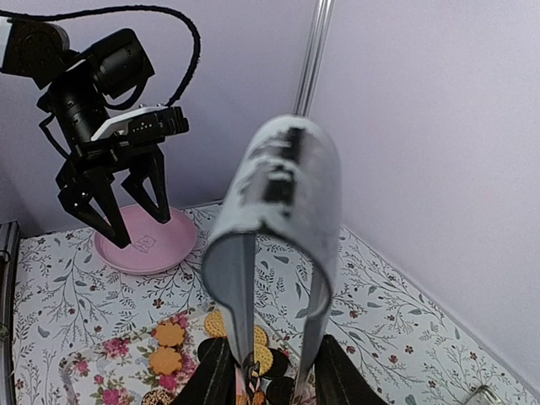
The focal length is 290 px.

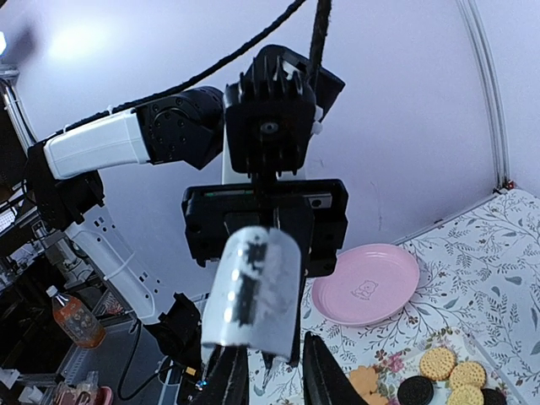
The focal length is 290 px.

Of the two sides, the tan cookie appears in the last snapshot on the right.
